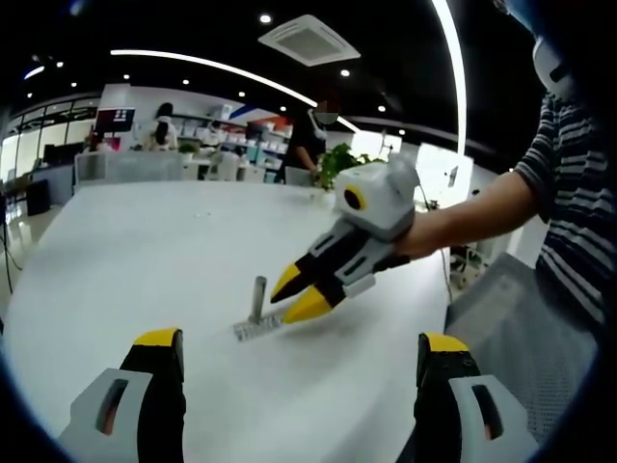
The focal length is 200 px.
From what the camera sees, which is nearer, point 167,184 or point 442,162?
point 167,184

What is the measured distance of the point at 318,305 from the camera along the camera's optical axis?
18.8 cm

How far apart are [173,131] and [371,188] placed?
255.8cm

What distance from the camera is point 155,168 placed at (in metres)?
0.845

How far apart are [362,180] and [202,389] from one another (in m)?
0.229

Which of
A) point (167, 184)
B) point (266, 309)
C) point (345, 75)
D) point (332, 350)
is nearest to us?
point (332, 350)

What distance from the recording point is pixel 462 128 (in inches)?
96.72

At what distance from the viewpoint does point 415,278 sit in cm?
42.1

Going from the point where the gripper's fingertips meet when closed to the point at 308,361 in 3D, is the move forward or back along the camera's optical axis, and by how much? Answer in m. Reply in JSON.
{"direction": "forward", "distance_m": 0.063}

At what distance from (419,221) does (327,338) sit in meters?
0.172

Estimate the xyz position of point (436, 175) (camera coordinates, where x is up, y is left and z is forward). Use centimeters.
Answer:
(148.5, -303.5, 385.7)

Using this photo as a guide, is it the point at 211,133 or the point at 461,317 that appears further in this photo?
the point at 211,133

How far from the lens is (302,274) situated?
21.6cm

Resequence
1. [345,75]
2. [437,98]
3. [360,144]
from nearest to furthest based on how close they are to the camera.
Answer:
[437,98] → [345,75] → [360,144]

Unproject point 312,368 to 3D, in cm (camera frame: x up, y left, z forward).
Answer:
(-12.6, -0.7, 17.0)

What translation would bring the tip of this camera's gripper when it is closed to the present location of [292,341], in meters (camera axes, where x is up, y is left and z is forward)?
(-0.052, 0.017, 0.084)

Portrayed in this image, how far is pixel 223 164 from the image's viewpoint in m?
2.534

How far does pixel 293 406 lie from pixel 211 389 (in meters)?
0.070

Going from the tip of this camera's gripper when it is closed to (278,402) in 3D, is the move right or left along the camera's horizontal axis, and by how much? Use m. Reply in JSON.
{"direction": "left", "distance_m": 0.026}

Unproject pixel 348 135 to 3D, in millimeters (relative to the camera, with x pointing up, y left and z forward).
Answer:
(2834, -1185, 4990)

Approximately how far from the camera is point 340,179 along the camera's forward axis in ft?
0.641

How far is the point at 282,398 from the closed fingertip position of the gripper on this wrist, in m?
0.081

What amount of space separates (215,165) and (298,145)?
1.605m

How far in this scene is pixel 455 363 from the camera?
6.1cm

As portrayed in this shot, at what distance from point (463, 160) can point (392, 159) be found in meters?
5.092

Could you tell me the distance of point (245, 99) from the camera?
13.575ft
